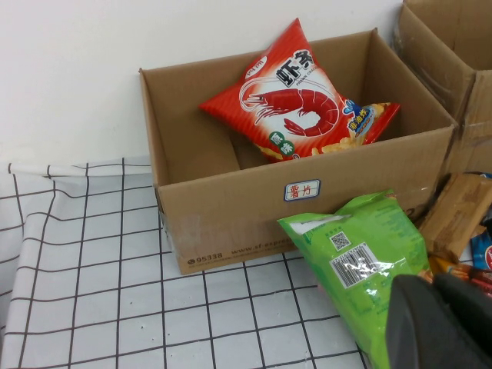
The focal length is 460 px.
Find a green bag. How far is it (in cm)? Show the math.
Position in the image: (357, 246)
Edges: (330, 297), (422, 237)
Span in pixels = sqrt((422 - 330)**2 + (297 - 237)**2) = 110 px
Real span ~ 10.2 cm
Distance = focal length * real span / span in pixels = 460 * 10.2 / 110 = 42.7 cm
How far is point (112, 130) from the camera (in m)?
0.643
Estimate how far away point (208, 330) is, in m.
0.494
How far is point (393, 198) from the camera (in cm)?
47.1
